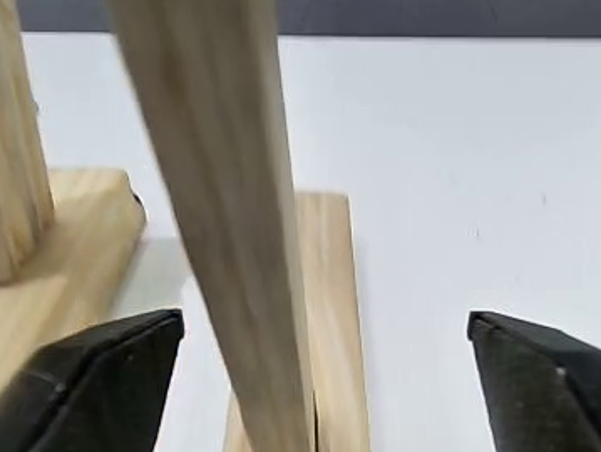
Comparing pixel (328, 188) with pixel (581, 282), the nearer to the camera is pixel (581, 282).
Comparing pixel (576, 246) with pixel (5, 44), the nearer to the camera is pixel (5, 44).
Comparing pixel (523, 188) with pixel (62, 375), the nearer to the camera is pixel (62, 375).
As the crow flies, pixel (518, 97) to pixel (5, 44) is 252 millimetres.
